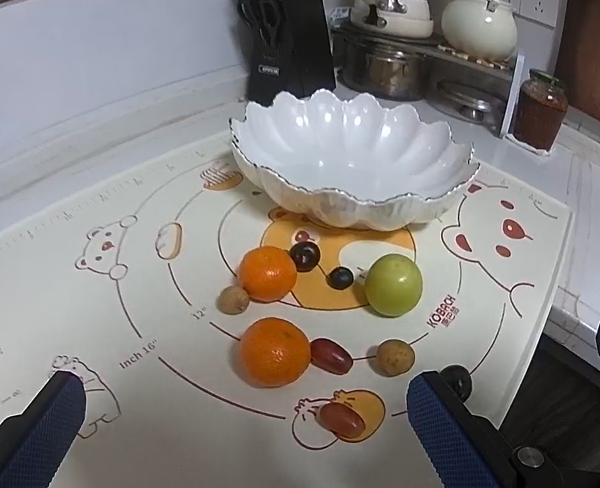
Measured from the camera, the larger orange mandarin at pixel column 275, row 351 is 237mm away.
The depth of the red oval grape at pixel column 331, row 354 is 264mm.
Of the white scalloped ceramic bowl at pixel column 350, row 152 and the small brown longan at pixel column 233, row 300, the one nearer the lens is the small brown longan.
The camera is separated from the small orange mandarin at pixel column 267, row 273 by 300mm.
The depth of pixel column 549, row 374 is 391mm.
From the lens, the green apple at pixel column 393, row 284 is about 294mm away.
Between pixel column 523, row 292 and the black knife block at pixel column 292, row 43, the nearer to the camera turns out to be pixel column 523, row 292.
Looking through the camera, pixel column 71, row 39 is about 407mm away.
